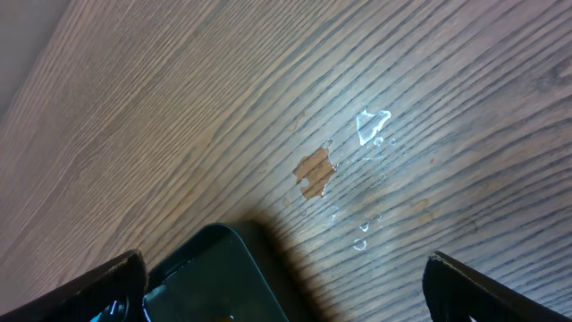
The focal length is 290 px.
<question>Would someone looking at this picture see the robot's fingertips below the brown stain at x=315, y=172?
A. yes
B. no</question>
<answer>A</answer>
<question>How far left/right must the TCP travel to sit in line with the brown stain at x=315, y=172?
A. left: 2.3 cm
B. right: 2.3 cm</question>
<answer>B</answer>
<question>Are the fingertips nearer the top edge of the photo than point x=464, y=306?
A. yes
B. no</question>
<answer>A</answer>
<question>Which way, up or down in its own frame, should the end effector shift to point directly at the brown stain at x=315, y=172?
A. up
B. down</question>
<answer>B</answer>
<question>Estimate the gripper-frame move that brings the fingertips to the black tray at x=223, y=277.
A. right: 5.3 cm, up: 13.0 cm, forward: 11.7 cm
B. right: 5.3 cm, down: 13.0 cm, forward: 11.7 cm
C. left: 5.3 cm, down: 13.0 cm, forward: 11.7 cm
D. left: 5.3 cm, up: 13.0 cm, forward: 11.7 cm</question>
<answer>C</answer>
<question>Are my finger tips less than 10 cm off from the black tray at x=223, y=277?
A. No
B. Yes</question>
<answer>A</answer>
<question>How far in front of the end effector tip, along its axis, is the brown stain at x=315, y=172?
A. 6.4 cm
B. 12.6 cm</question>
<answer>B</answer>
